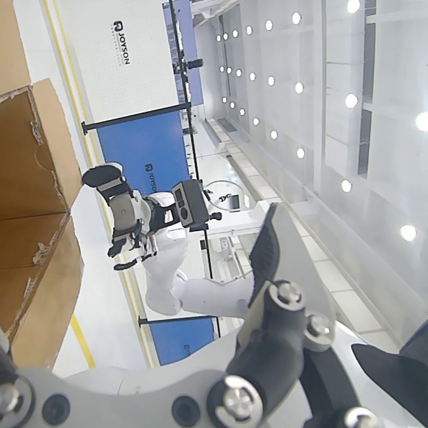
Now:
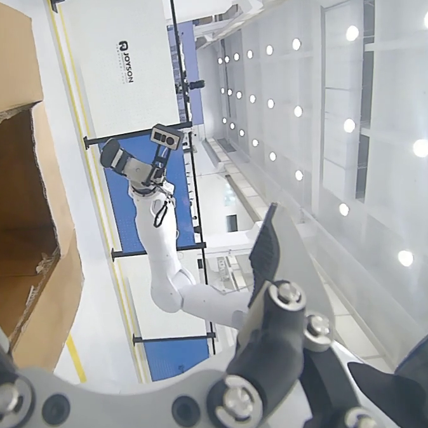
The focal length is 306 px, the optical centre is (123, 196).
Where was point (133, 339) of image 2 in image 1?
[139, 321]
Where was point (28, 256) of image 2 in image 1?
[24, 246]
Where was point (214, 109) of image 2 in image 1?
[214, 88]
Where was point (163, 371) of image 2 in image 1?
[169, 352]
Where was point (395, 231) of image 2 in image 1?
[397, 206]
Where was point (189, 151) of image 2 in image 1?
[189, 132]
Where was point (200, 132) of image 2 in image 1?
[200, 112]
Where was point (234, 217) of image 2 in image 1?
[235, 197]
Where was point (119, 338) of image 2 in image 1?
[125, 321]
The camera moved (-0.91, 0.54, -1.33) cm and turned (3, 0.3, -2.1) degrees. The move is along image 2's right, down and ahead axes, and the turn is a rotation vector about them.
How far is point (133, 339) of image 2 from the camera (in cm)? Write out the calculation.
Match in image 1: (139, 321)
Lens distortion: small
Corrected for the turn = (139, 321) rotated by (-3, -0.3, 2.1) degrees = (133, 341)
Disparity in y = 341 − 339 = 2 px, too small to triangulate
Depth ≈ 395.8 cm
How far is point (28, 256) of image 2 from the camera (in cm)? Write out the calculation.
Match in image 1: (24, 246)
Lens distortion: small
Corrected for the turn = (24, 246) rotated by (-3, -0.3, 2.1) degrees = (19, 259)
Disparity in x = 19 − 28 = -9 px, too small to triangulate
Depth ≈ 47.9 cm
